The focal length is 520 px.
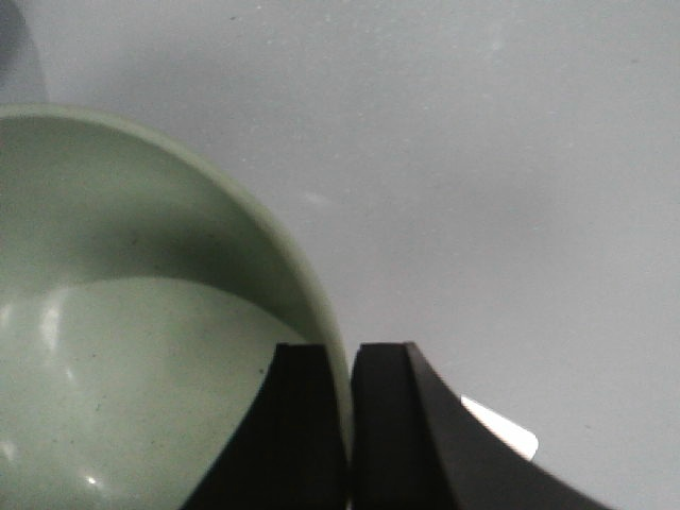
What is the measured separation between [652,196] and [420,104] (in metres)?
0.09

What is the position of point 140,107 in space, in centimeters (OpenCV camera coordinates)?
(-8.0, -5.5, 21.7)

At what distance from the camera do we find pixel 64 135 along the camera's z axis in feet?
0.44

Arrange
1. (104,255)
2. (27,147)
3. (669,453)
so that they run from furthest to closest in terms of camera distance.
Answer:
(669,453), (104,255), (27,147)

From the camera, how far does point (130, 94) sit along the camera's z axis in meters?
0.22

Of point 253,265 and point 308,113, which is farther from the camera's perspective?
point 308,113

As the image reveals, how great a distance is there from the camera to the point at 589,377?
0.657ft

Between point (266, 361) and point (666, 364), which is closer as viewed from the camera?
point (266, 361)

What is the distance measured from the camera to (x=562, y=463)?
202 millimetres

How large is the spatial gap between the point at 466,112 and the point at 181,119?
115 millimetres

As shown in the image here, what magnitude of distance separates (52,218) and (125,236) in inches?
0.77

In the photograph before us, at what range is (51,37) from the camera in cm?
22.1

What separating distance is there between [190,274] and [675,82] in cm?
18.8

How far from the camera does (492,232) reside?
8.03 inches

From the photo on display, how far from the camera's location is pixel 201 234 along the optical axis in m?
0.15

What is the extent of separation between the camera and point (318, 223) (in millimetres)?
211

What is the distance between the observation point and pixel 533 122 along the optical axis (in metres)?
0.20

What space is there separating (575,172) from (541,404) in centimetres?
8.9

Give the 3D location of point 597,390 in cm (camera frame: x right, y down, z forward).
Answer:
(9.9, 5.6, 20.0)

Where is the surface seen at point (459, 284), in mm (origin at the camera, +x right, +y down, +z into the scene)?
(48, 16, 205)

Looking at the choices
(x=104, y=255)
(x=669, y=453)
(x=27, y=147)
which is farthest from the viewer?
(x=669, y=453)

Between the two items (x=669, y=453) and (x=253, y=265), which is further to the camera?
(x=669, y=453)

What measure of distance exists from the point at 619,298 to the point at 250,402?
0.14 m
